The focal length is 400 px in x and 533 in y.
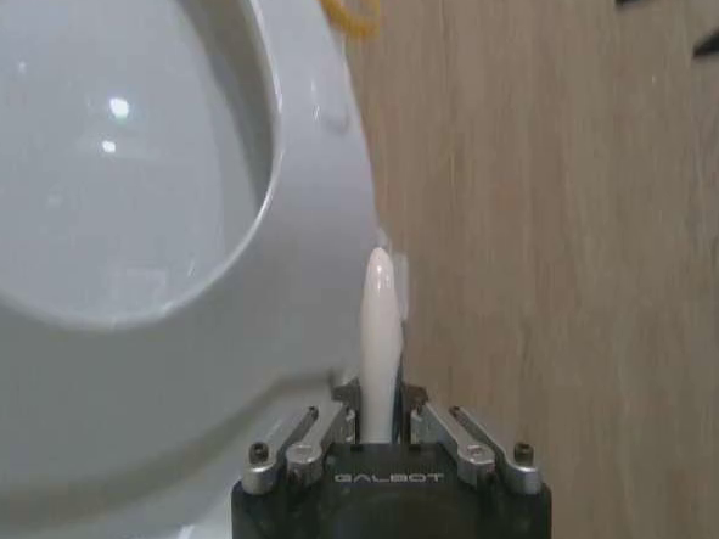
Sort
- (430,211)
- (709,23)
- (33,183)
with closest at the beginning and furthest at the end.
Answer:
(33,183) < (709,23) < (430,211)

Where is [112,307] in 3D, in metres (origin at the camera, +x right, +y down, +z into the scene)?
(-0.163, 0.019, 0.259)

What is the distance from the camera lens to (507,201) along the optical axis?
0.598m

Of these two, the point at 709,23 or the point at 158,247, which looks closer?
the point at 158,247

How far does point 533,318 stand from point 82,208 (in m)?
0.533

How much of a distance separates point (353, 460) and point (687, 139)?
500 mm

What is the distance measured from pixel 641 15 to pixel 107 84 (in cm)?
57.9

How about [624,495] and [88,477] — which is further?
[624,495]

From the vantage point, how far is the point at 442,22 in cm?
71.5

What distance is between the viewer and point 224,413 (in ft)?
0.768

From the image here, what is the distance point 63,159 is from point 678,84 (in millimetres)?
595

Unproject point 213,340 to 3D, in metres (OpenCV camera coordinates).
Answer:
(-0.086, 0.031, 0.230)

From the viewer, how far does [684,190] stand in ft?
1.409

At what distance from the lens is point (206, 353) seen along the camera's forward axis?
8.94 inches

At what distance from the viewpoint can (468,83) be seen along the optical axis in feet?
2.180

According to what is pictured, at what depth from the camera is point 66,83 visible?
0.915 feet

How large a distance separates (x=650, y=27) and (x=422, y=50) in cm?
38.0

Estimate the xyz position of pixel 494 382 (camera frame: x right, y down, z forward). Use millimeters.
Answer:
(207, 131, 602)

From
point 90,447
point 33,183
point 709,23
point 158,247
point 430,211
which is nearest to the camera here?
point 90,447

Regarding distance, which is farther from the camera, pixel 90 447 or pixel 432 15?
pixel 432 15

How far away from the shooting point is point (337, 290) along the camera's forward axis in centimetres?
28.6

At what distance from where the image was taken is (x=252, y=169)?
34.7cm

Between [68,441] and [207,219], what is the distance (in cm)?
16.0
